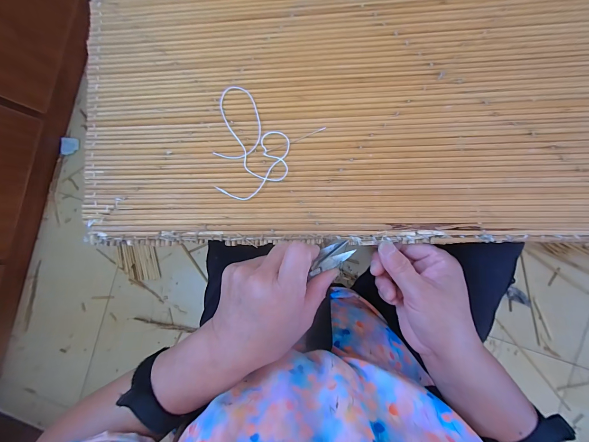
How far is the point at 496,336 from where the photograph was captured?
27.05 inches

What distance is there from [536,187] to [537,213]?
0.022 m

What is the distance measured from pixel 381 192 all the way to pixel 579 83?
0.614ft

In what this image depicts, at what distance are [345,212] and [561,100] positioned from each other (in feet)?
0.677

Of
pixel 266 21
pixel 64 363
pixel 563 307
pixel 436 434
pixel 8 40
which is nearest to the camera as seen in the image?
pixel 436 434

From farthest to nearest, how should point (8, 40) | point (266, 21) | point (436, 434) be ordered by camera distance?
point (8, 40) → point (266, 21) → point (436, 434)

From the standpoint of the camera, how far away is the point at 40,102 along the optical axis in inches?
26.36

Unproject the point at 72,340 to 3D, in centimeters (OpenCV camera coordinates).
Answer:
(-60.2, 32.3, 75.4)

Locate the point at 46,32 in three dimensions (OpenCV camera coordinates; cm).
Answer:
(-57.3, -43.4, 63.9)

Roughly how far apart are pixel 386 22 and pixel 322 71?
7.5 cm

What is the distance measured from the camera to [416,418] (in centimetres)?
24.6

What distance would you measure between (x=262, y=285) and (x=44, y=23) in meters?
0.849

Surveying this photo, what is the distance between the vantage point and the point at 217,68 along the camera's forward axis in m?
0.289

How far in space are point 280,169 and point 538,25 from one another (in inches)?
10.28

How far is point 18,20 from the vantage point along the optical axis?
0.592m

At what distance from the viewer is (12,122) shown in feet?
2.074

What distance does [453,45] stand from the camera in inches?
10.43

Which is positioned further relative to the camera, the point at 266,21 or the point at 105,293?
the point at 105,293

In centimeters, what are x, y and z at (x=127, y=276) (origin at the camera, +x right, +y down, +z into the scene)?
(-44.6, 14.8, 74.6)

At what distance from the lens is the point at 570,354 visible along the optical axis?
67.6 cm

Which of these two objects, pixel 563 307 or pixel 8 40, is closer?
pixel 8 40

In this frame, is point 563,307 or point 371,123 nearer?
point 371,123

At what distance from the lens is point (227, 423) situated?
0.211 m
